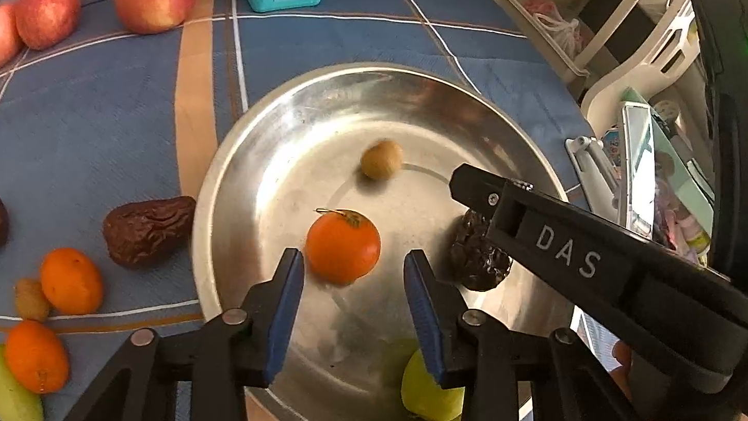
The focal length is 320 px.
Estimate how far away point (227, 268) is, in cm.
13.0
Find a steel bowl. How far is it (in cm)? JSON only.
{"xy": [263, 161], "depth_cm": 16.7}
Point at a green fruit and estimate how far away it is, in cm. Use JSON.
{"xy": [431, 393], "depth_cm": 11.3}
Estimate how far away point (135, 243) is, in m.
0.12
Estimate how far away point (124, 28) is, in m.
0.21
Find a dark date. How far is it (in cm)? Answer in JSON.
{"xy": [477, 259], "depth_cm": 15.6}
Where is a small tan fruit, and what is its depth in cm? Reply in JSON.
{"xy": [381, 159], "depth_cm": 18.7}
